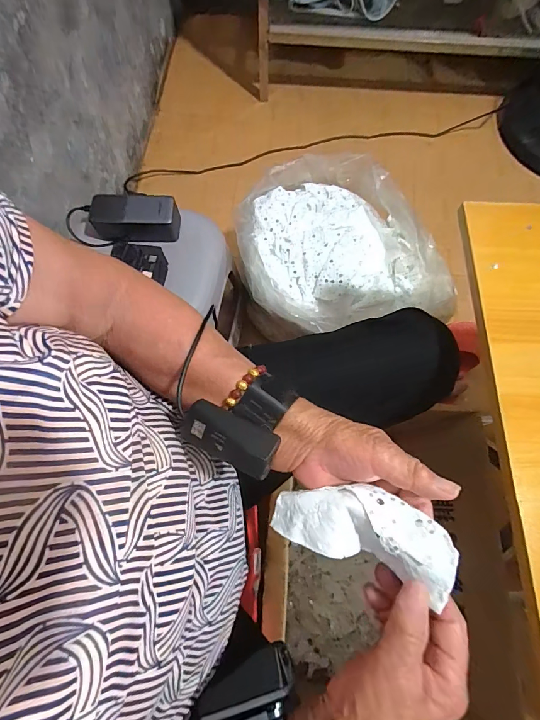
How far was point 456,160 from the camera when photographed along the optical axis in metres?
0.990

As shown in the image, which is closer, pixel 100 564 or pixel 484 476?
pixel 100 564

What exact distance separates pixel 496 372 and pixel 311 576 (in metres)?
0.474

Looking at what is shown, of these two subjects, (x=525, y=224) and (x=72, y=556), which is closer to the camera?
(x=72, y=556)

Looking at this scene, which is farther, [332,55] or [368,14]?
[332,55]

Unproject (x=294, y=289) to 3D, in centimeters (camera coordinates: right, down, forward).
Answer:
(4.3, -12.3, 63.6)

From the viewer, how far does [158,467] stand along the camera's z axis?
9.81 inches

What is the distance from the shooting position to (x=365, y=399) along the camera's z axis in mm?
377

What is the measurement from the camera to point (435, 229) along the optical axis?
989 mm

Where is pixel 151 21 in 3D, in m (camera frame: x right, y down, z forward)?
(-0.306, -0.879, 0.954)

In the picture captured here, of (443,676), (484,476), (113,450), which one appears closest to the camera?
(113,450)

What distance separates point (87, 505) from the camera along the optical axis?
0.187 metres

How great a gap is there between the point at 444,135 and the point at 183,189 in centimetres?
72.6

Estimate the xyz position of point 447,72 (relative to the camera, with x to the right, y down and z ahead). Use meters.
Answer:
(0.493, -0.799, 1.019)

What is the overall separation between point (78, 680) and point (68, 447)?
0.106 meters

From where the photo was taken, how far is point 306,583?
623 millimetres

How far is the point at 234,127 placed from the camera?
1031mm

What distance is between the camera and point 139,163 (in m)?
1.005

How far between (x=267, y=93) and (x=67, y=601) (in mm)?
1236

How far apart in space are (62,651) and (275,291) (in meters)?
0.501

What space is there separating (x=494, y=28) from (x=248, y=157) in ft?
2.127

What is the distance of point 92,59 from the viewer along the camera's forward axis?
757 millimetres

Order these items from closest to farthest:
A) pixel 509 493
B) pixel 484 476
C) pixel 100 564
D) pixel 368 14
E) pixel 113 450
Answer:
1. pixel 100 564
2. pixel 113 450
3. pixel 509 493
4. pixel 484 476
5. pixel 368 14
